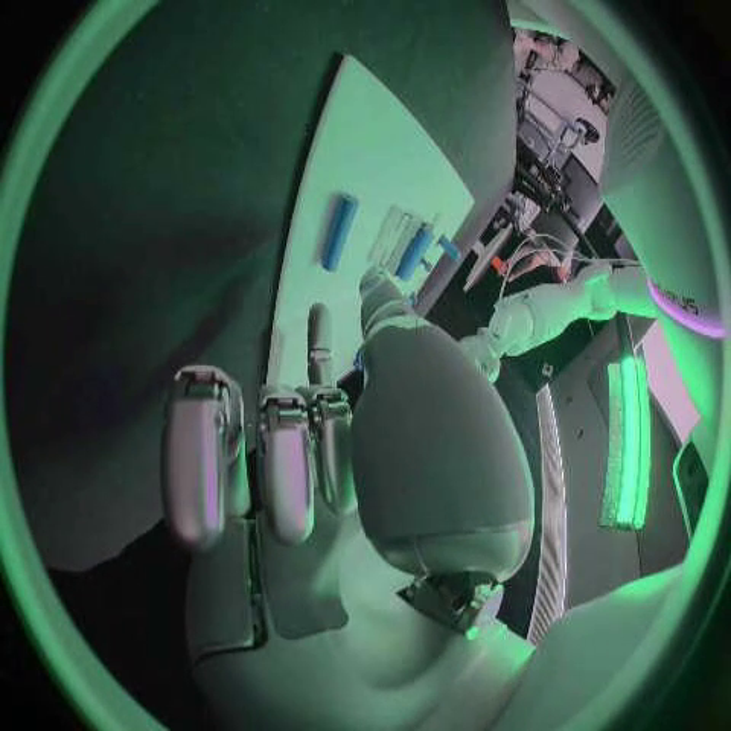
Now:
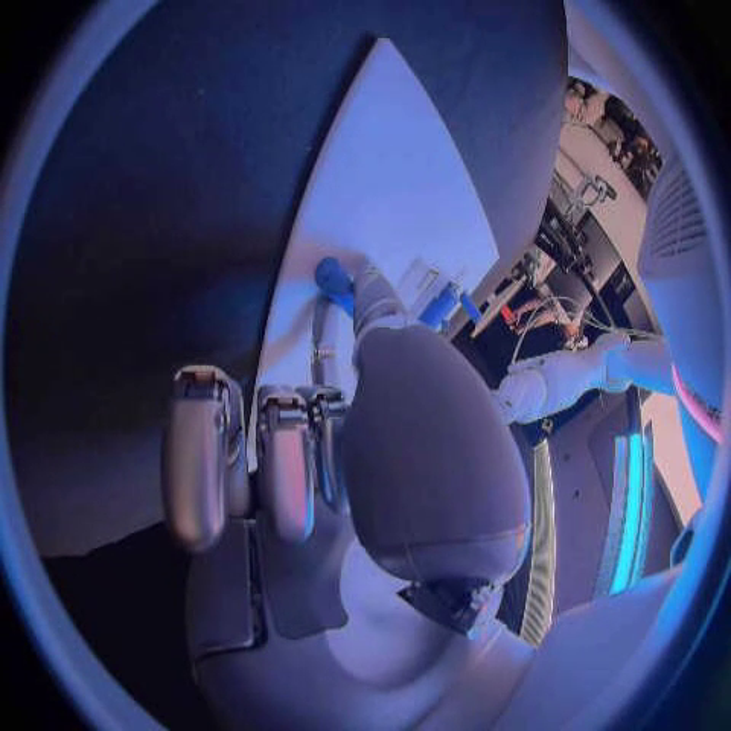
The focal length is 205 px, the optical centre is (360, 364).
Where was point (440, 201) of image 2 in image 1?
[407, 159]
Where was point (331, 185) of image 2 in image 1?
[324, 159]
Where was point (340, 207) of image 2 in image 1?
[331, 174]
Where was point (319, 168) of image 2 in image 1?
[316, 149]
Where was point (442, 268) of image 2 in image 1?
[417, 213]
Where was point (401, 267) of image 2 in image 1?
[381, 216]
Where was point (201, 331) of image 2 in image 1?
[236, 276]
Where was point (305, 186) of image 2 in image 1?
[307, 163]
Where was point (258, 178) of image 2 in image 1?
[277, 161]
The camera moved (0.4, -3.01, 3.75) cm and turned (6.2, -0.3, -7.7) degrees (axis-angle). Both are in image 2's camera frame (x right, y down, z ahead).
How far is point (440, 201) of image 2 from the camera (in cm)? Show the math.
In image 1: (407, 159)
Lens distortion: too large to triangulate
Depth by eye ≈ 11.8 cm
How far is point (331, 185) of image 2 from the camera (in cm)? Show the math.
In image 1: (324, 159)
Lens distortion: too large to triangulate
Depth by eye ≈ 7.3 cm
